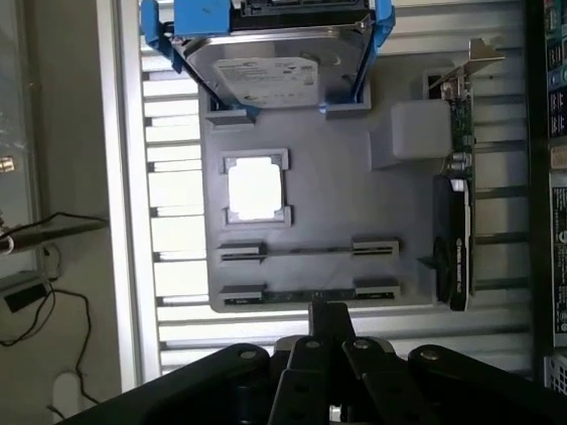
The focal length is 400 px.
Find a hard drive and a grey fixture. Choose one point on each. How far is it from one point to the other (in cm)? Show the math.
Hard drive: pixel (268, 73), depth: about 24.1 cm
Grey fixture: pixel (309, 189), depth: about 33.6 cm
Offset across the image: about 7.6 cm
Depth offset = 33.6 - 24.1 = 9.5 cm
Straight-line distance = sqrt(offset across the image^2 + depth offset^2) = sqrt(7.6^2 + 9.5^2) = 12.2 cm
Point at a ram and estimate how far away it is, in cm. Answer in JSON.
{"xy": [309, 249], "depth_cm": 33.7}
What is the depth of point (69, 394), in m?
1.221
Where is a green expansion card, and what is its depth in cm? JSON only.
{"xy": [462, 126], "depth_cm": 26.4}
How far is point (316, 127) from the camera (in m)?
0.336
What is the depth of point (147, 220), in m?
0.349
